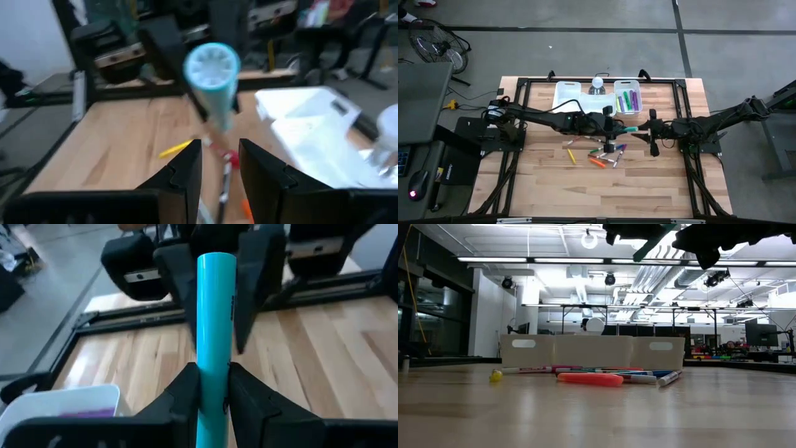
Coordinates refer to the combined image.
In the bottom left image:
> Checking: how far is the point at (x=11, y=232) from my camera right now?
The point at (x=11, y=232) lies at roughly 12.0 feet from the camera.
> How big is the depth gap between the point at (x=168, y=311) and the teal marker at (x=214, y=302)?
The extra depth of the point at (x=168, y=311) over the teal marker at (x=214, y=302) is 1.5 feet.
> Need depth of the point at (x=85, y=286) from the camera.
Measured from the camera, the point at (x=85, y=286) is 8.5 feet away.
